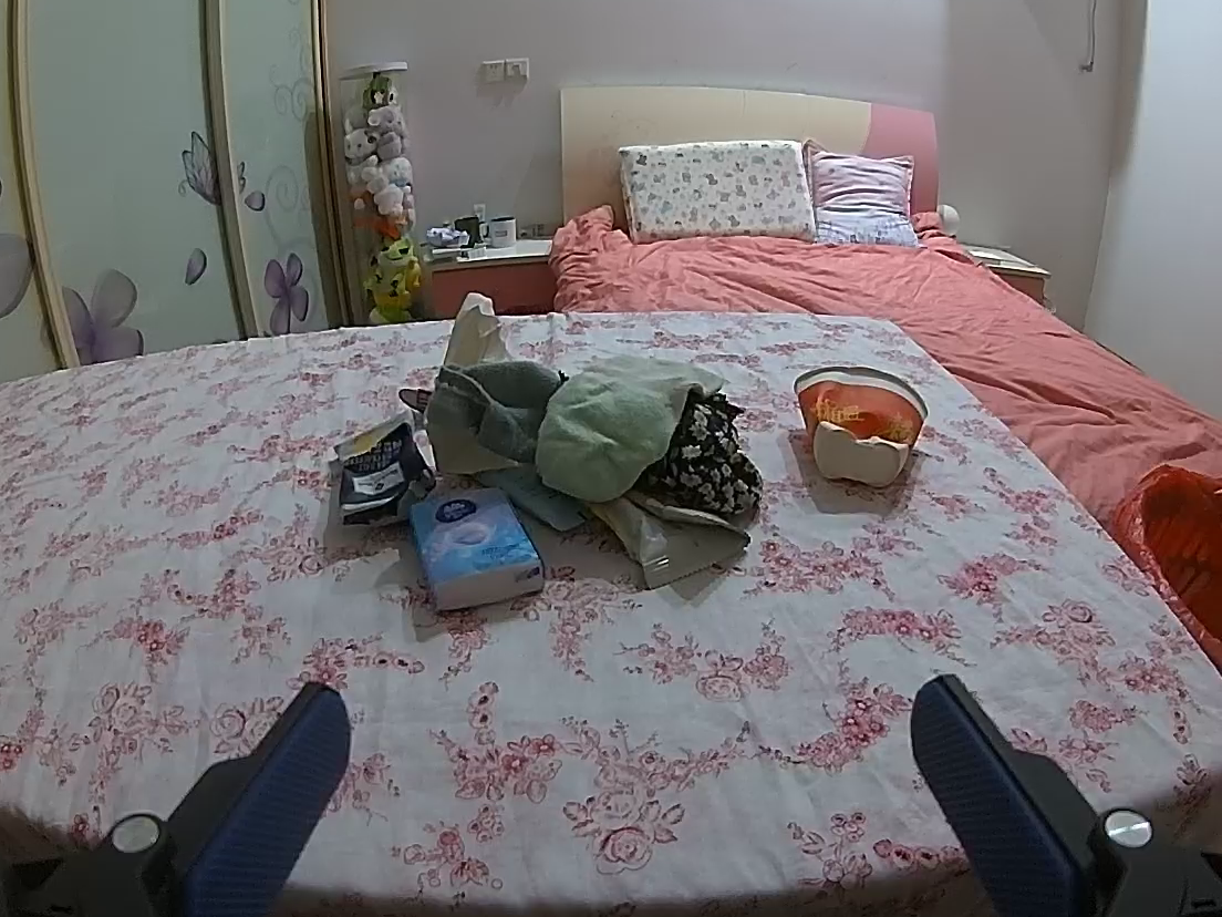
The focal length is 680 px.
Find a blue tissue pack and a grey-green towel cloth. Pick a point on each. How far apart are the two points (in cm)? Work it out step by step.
Blue tissue pack: pixel (474, 547), depth ≈ 32.0 cm
Grey-green towel cloth: pixel (610, 423), depth ≈ 34.9 cm
Gap across the image ≈ 8.9 cm
Depth gap = 34.9 - 32.0 = 2.9 cm
Straight-line distance = sqrt(gap across the image^2 + depth gap^2) = sqrt(8.9^2 + 2.9^2) = 9.4 cm
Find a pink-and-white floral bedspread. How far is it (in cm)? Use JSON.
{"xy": [622, 823], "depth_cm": 22.2}
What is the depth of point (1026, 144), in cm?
238.9
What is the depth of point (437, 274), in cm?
217.5
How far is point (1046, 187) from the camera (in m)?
2.498
